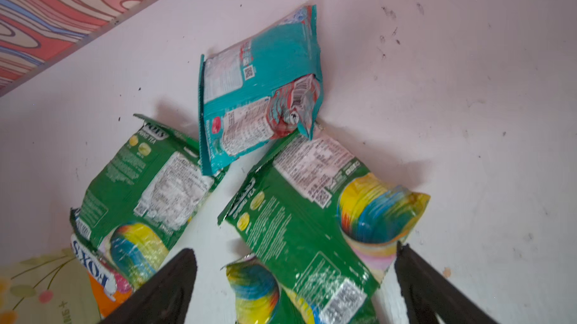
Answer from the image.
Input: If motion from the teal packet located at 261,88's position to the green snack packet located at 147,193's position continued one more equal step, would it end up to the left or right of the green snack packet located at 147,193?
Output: Left
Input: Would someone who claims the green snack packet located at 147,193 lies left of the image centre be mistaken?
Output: No
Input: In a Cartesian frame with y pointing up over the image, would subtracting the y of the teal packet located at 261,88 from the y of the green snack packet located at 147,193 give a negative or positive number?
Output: Negative
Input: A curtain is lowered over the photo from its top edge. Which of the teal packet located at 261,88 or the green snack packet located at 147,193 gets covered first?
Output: The teal packet
